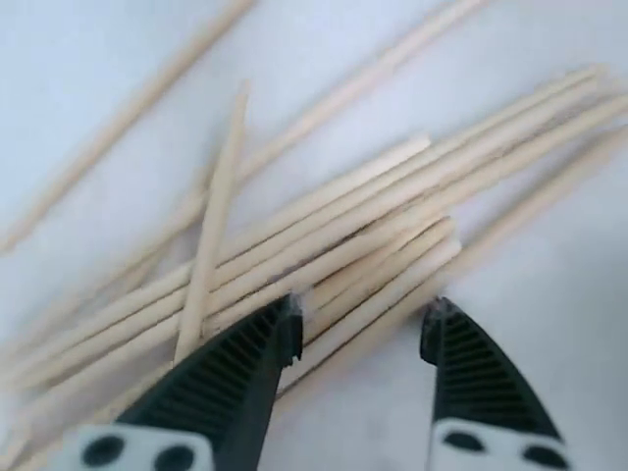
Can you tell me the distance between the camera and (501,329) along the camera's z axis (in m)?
0.149

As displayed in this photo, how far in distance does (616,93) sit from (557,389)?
0.316 ft

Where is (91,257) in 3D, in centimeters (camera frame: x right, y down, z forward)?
(-8.5, 1.1, 17.6)

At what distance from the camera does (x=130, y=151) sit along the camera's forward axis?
0.567 ft

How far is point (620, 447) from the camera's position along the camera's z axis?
141 millimetres

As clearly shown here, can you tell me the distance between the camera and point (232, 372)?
0.100 metres

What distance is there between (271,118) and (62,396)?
0.129 meters

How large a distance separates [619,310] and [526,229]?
3.9cm

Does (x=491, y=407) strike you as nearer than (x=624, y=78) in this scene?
Yes

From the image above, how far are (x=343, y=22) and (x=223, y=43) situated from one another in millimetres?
45

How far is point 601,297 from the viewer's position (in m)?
0.144

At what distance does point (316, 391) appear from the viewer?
6.16 inches

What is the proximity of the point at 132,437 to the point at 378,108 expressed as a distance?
4.85 inches

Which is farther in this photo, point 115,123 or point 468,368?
point 115,123

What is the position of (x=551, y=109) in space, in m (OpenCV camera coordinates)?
(0.078, -0.038, 0.143)

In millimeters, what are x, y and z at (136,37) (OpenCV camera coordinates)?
(-66, -73, 171)

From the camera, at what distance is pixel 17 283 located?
0.183 m

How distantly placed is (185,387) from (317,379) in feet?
0.228

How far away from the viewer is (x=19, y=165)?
182 millimetres

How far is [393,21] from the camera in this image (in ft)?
0.506
